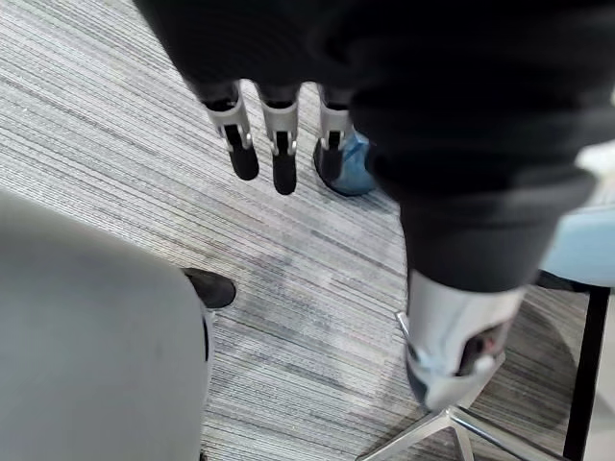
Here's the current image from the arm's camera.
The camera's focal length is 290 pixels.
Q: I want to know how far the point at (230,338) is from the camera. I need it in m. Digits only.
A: 0.536
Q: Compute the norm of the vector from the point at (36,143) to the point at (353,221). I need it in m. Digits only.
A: 0.585
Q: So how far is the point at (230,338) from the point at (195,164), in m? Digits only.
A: 0.333
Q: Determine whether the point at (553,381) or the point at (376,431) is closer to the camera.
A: point at (376,431)
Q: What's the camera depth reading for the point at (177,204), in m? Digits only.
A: 0.534
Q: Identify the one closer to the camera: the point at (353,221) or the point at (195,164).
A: point at (195,164)
